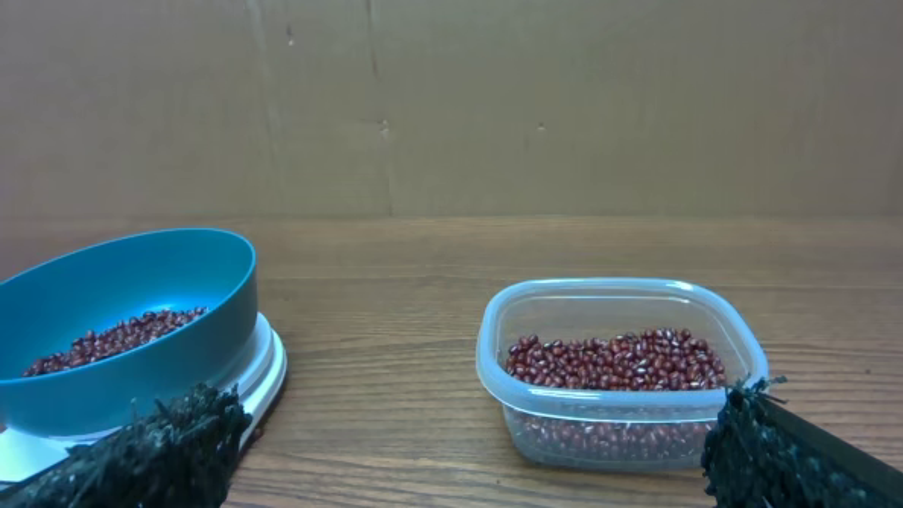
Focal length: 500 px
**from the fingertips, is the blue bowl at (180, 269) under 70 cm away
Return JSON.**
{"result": true}

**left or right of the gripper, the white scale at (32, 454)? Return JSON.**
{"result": "left"}

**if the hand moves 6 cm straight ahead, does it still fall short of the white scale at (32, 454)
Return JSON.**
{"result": true}

